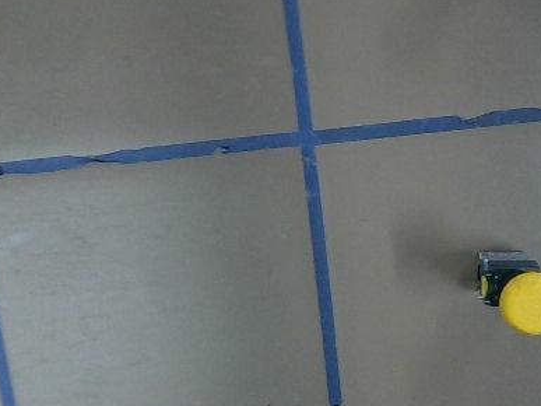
The distance from the camera to point column 44, row 16 comes out to 0.445m.
The photo places point column 83, row 280 at a depth of 0.476m.
Measured point to point, point column 83, row 280 and point column 242, row 38 are 0.204m apart.
Relative to the camera, point column 62, row 142 sits at a depth of 0.459m.
